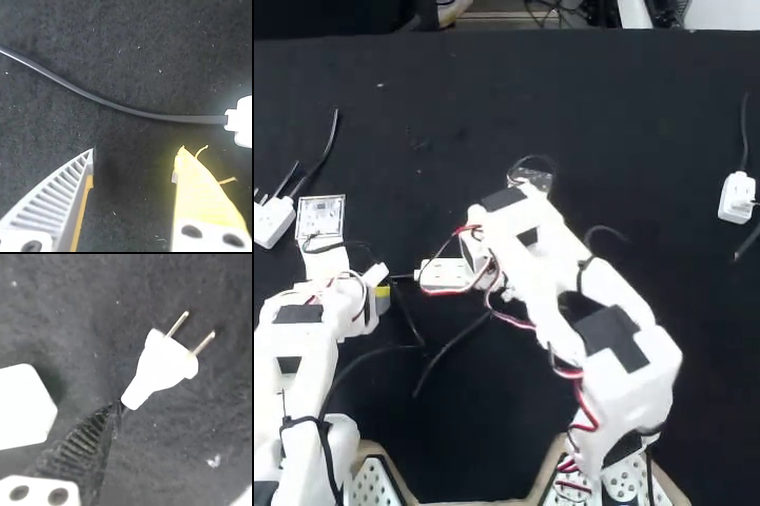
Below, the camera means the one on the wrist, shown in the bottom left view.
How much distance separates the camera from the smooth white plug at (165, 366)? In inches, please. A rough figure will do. Close to 4 inches.
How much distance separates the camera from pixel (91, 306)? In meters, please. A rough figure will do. Roughly 0.09 meters.
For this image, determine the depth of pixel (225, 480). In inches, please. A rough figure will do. It's 6 inches away.
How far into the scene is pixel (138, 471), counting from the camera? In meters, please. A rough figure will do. That's 0.15 meters.
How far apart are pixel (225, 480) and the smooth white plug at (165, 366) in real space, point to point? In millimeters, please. ~102 millimeters
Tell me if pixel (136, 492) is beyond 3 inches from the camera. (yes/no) Yes.
